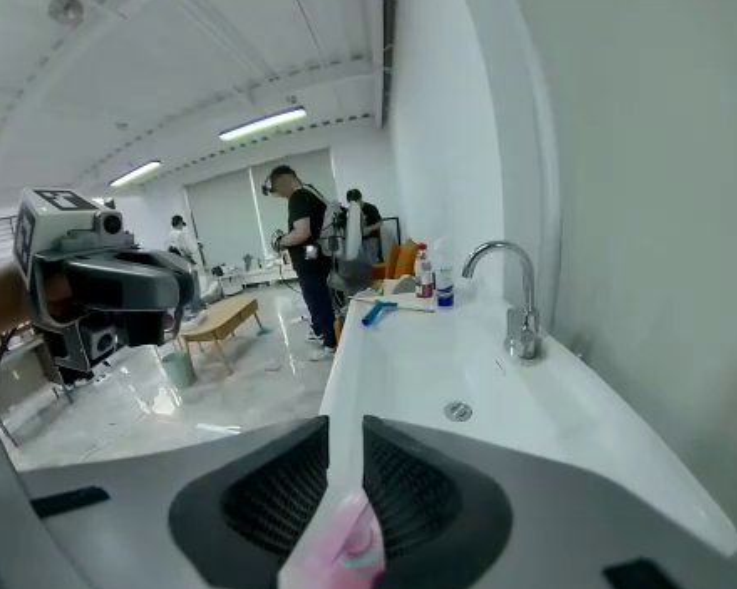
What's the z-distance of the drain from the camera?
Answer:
1.5 ft
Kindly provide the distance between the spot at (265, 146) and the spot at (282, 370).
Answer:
11.8 ft
